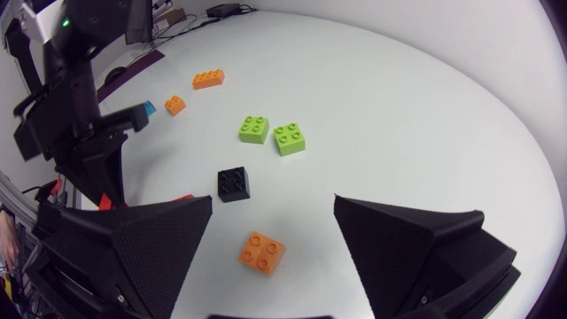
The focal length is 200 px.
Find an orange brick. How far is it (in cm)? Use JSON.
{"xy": [262, 251], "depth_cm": 16.0}
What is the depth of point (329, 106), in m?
0.29
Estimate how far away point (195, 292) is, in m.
0.15
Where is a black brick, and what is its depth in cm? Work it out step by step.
Position in the image: (234, 184)
Edges: (229, 169), (235, 200)
Apparent size = √((235 - 229)² + (200 - 169)²) = 32 px
Real size ≈ 3.5 cm
Distance from the camera = focal length × real size / apparent size = 200 × 3.5 / 32 = 21.9 cm
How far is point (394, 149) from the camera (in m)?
0.23
